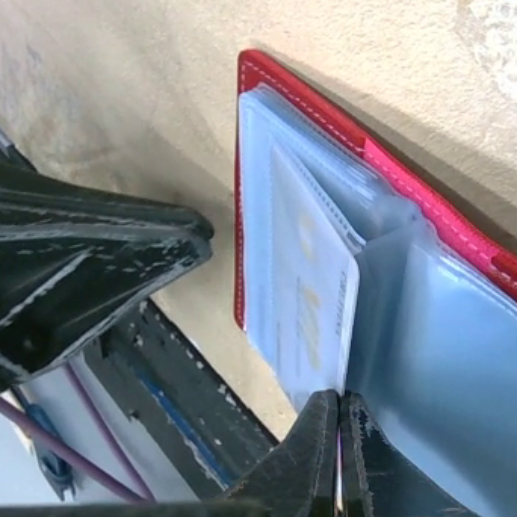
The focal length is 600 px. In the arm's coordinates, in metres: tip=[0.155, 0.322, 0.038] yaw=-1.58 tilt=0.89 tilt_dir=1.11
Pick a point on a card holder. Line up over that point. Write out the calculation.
Card holder: pixel (493, 407)
Where the gripper would land: (412, 366)
Offset right in the image ≈ 0.037 m
Offset up in the image ≈ 0.014 m (measured parallel to the ground, though from here the point appears below the landing spot)
Image right, in the arm's axes = (cos(yaw), sin(yaw)) = (cos(-1.58), sin(-1.58)) = (-0.009, -1.000)
Image up, in the arm's axes = (-sin(yaw), cos(yaw)) = (1.000, -0.009)
Move = offset right × image right + offset up × image up = 0.037 × (-0.009, -1.000) + 0.014 × (1.000, -0.009) = (0.014, -0.037) m
New position = tip + move = (0.155, 0.322) + (0.014, -0.037) = (0.169, 0.285) m
Distance to move = √(0.014² + (-0.037)²) = 0.040 m
Lined up to begin with (within 0.02 m)? 0.040 ≥ 0.02, so no
